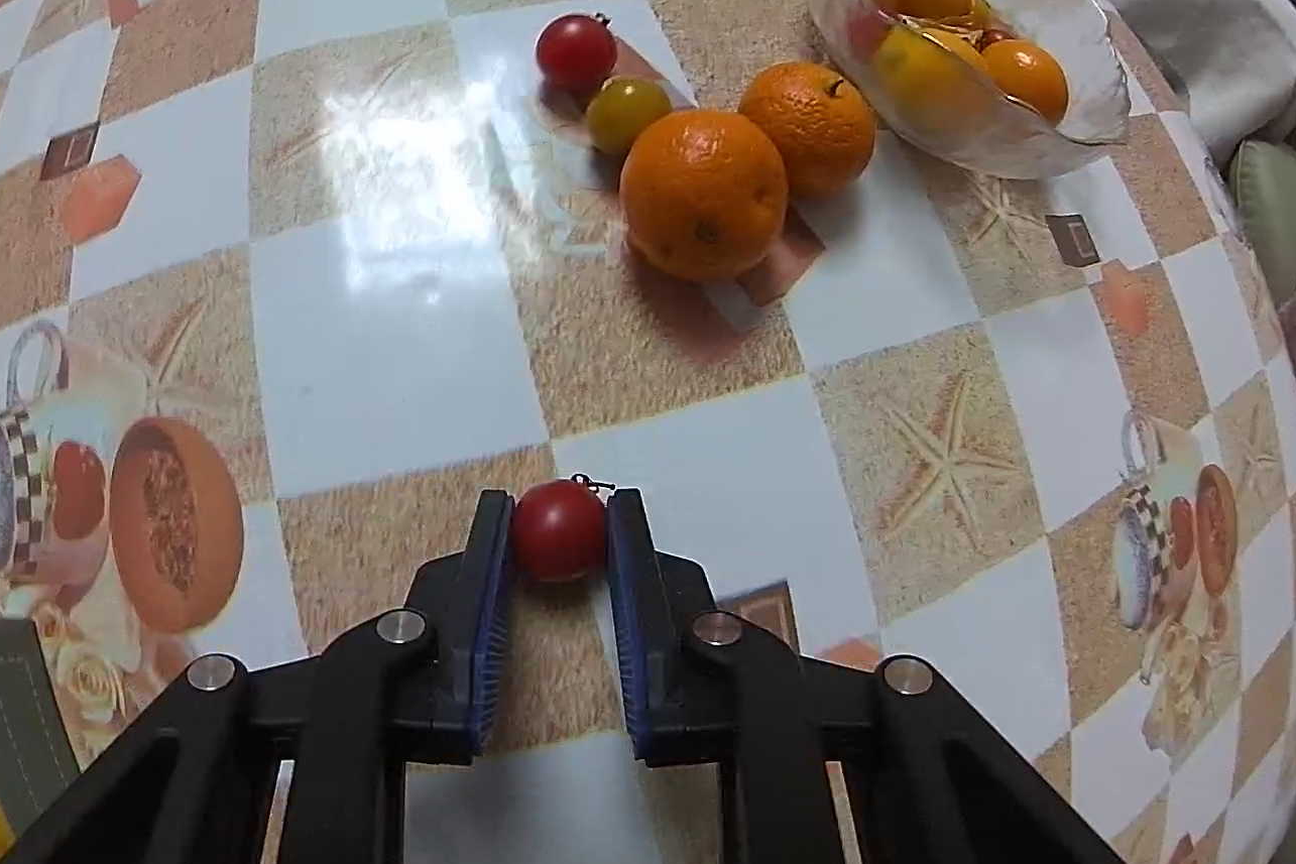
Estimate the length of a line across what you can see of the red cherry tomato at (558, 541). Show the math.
Physical size ≈ 2.1 cm
Opposite edges: (555, 584), (564, 478)
Size in the image = √((564 − 555)² + (584 − 478)²) = 106 px
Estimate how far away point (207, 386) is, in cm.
13.4
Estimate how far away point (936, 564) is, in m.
0.129
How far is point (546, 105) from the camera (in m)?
0.163
